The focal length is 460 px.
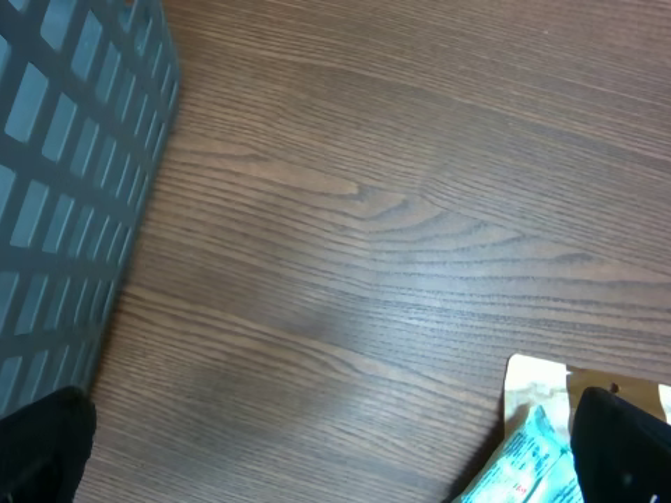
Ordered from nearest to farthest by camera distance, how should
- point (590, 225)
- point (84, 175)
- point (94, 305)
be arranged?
point (84, 175), point (94, 305), point (590, 225)

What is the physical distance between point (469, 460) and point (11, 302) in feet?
0.999

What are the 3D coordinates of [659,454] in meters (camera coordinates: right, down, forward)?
(0.049, 0.031, 0.069)

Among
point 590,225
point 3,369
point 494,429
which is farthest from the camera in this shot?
point 590,225

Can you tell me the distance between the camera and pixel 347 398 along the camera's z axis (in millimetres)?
332

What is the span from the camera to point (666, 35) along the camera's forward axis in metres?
0.383

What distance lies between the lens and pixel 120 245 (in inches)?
11.95

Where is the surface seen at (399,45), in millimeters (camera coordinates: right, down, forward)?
(51, -168, 369)

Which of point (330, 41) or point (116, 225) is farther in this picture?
point (330, 41)

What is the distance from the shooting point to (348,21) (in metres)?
0.370

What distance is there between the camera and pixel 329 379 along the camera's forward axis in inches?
13.10

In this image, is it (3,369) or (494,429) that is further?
(494,429)

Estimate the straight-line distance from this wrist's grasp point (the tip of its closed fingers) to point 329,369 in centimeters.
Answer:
24.4

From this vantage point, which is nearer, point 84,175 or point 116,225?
point 84,175

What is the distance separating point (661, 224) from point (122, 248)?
1.343 ft

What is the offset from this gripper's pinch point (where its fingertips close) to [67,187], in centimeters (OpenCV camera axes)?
(-12.6, -6.5, 11.9)

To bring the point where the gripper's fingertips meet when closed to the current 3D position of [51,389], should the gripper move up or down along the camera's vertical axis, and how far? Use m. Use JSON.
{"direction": "down", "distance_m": 0.045}

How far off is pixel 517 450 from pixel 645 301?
159mm

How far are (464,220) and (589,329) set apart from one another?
12.6 cm

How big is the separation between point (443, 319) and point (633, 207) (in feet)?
0.587

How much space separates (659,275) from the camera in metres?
0.357

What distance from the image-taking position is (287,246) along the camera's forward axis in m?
0.343

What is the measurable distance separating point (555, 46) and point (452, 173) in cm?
14.3

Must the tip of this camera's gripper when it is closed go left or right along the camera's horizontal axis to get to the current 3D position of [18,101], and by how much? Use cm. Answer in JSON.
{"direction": "left", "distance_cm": 11.3}

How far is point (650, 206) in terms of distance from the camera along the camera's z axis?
1.192 ft

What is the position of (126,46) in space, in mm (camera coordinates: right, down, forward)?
(-110, -107, 234)

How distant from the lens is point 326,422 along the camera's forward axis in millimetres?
329
